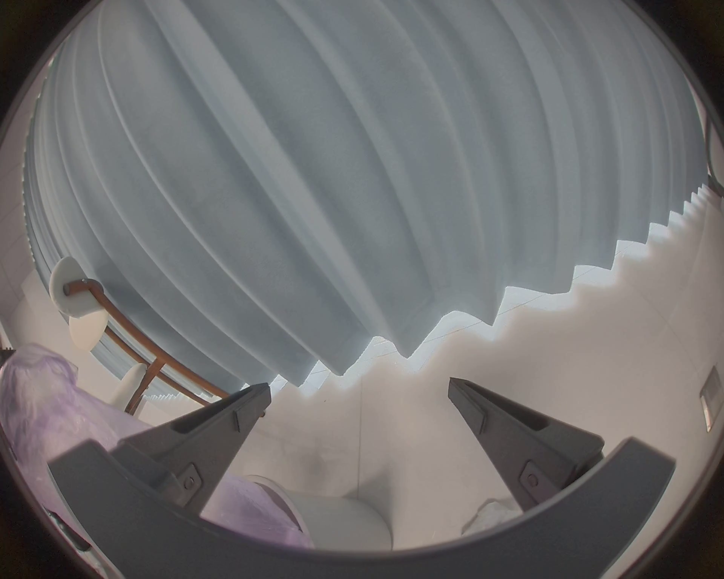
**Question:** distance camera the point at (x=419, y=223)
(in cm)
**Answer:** 32.4 centimeters

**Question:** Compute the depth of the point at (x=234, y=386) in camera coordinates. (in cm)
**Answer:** 68.1 centimeters

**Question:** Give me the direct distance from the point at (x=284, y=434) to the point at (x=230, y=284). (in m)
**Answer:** 0.449 meters

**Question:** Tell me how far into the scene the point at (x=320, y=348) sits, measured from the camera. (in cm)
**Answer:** 45.3 centimeters

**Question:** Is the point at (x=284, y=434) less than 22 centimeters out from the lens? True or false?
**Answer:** false

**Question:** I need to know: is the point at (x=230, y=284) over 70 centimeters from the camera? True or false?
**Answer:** false

